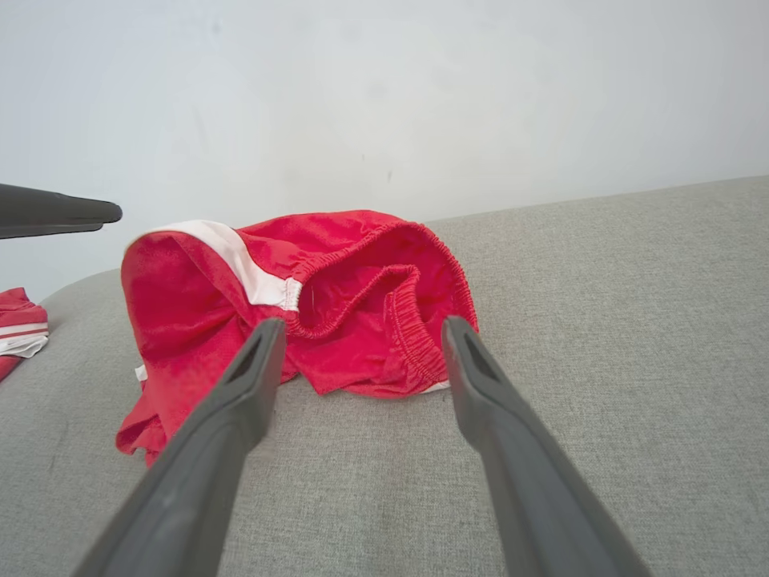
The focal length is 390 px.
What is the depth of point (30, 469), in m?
0.261
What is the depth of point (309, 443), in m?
0.222
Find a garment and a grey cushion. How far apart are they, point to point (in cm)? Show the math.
Garment: at (353, 273), depth: about 24.8 cm
Grey cushion: at (684, 303), depth: about 24.0 cm
Difference across the image: about 20.8 cm
Depth difference = 24.8 - 24.0 = 0.8 cm
Straight-line distance = sqrt(difference across the image^2 + depth difference^2) = sqrt(20.8^2 + 0.8^2) = 20.8 cm
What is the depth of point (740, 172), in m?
0.496
